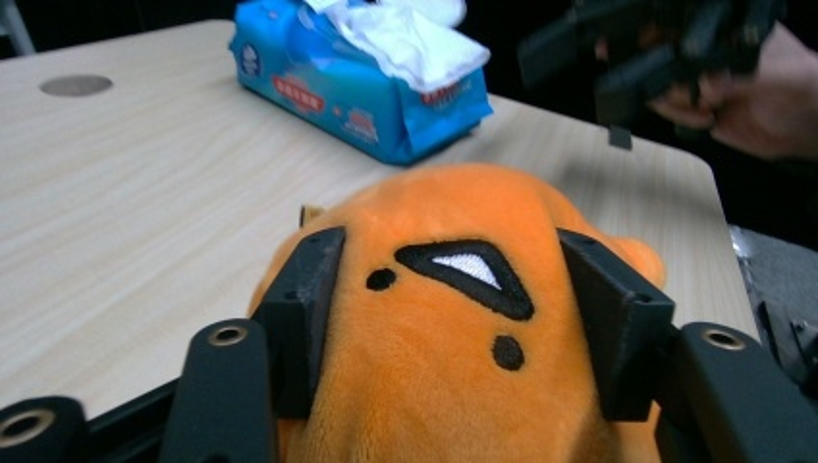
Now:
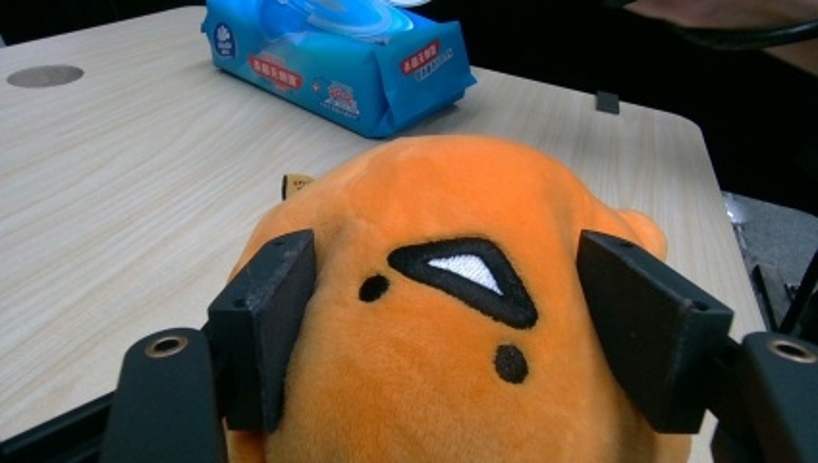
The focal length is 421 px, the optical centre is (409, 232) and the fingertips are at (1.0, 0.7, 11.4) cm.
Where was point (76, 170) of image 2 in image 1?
[102, 182]
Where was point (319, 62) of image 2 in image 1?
[342, 88]
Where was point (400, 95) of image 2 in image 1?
[418, 124]
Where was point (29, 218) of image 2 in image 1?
[56, 229]
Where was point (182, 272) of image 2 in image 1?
[201, 291]
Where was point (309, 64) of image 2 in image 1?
[332, 89]
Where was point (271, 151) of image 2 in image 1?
[290, 171]
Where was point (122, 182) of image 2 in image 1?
[146, 196]
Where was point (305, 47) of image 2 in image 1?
[329, 73]
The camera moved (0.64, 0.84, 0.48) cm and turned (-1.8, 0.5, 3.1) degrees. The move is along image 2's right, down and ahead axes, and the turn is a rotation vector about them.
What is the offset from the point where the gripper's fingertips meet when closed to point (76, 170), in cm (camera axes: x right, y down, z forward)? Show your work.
In image 1: (102, 182)
Lens distortion: small
Without the rotation = (102, 182) rotated by (1.8, -0.5, -3.1) degrees = (93, 185)
Disparity in x = 93 − 76 = 17 px
Pixels from centre = 93 − 409 = -316 px
Depth = (focal length × move right − pixels from centre × move ahead) / disparity = (421 × 0.64 − (-316) × 0.48) / 17 = (269.44 − (-151.68)) / 17 = 421.12 / 17 = 24.8 cm
Right of the camera ≈ -19.9 cm
Down from the camera ≈ -3.7 cm
From the fingertips = (right, down, depth) − fingertips = (-19.9, -3.7, 24.8) − (1.0, 0.7, 11.4) = (-20.9, -4.4, 13.4) cm
Between the fingers? no
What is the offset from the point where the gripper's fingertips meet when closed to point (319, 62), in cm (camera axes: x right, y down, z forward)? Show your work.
In image 1: (342, 88)
Lens distortion: small
Without the rotation = (342, 88) rotated by (1.8, -0.5, -3.1) degrees = (329, 77)
Disparity in y = 77 − 62 = 15 px
Pixels from centre = 77 − 232 = -155 px
Depth = (focal length × move down − pixels from centre × move ahead) / disparity = (421 × 0.84 − (-155) × 0.48) / 15 = (353.64 − (-74.4)) / 15 = 428.04 / 15 = 28.5 cm
Right of the camera = (x − centre x) × depth / focal length = (319 − 409) × 28.5 / 421 = -6.1 cm
Down from the camera = (y − centre y) × depth / focal length = (62 − 232) × 28.5 / 421 = -11.5 cm
From the fingertips = (right, down, depth) − fingertips = (-6.1, -11.5, 28.5) − (1.0, 0.7, 11.4) = (-7.1, -12.2, 17.1) cm
Between the fingers? no
